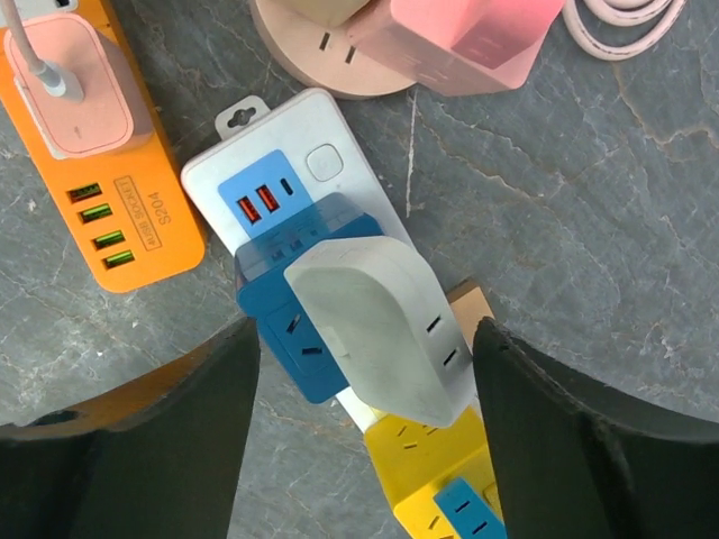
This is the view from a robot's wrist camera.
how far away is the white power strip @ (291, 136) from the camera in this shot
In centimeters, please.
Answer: 22.0 centimetres
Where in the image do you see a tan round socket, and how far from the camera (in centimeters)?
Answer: (324, 56), 21.5 centimetres
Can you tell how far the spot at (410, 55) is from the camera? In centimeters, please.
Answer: 19.2 centimetres
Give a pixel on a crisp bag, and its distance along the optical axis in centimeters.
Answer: crisp bag not found
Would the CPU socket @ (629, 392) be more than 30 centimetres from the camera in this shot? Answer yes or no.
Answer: CPU socket not visible
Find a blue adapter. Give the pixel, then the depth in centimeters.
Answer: (291, 327), 18.2 centimetres
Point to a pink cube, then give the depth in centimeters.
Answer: (469, 39), 14.3 centimetres
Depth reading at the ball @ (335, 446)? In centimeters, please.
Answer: ball not found
